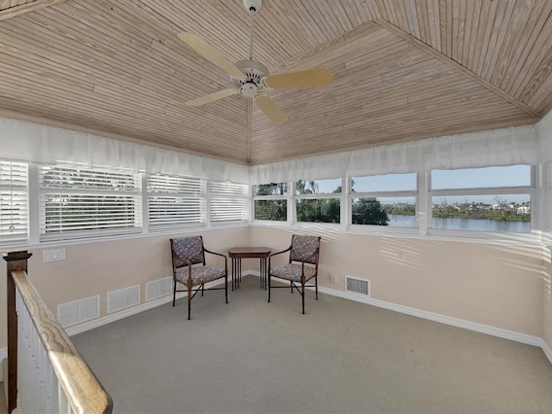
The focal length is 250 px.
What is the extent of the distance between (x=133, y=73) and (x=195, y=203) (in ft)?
7.22

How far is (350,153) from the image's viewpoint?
12.4ft

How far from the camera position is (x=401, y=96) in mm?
2753

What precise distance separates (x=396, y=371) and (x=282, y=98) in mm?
3149

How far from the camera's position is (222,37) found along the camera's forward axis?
2309 mm

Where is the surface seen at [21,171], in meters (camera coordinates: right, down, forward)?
(-2.54, -0.36, 2.55)

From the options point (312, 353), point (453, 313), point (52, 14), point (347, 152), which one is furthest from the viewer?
point (347, 152)

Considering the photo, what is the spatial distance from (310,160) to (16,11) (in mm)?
3451

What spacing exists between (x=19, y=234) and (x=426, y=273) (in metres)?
4.54

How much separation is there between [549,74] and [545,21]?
0.62 m

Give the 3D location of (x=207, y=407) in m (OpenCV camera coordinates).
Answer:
(-0.50, 1.46, 1.84)

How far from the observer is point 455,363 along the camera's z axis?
2.30 meters

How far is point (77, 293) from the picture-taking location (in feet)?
9.37

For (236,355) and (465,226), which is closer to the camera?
(236,355)

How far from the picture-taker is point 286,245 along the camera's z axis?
4.54 metres

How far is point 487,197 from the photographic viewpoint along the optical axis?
297 cm

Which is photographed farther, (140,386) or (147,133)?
(147,133)

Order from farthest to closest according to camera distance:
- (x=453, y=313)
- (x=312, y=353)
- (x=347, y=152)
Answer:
1. (x=347, y=152)
2. (x=453, y=313)
3. (x=312, y=353)

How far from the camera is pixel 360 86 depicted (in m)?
2.77

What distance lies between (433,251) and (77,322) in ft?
14.0

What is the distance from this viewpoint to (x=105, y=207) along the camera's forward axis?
3.21m

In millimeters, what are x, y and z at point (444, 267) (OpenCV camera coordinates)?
(2061, 741, 3086)

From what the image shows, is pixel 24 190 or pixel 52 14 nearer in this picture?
pixel 52 14
